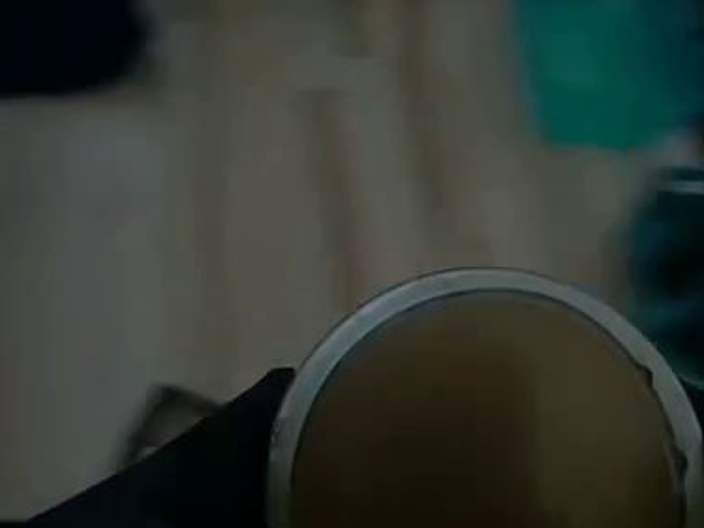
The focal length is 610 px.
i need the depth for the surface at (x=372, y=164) Roughly 17.4in
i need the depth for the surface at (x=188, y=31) Roughly 18.6in
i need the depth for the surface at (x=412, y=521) Roughly 3.1in
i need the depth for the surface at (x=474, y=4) Roughly 20.5in
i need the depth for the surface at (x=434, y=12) Roughly 20.1in
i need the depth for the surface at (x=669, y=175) Roughly 15.9in
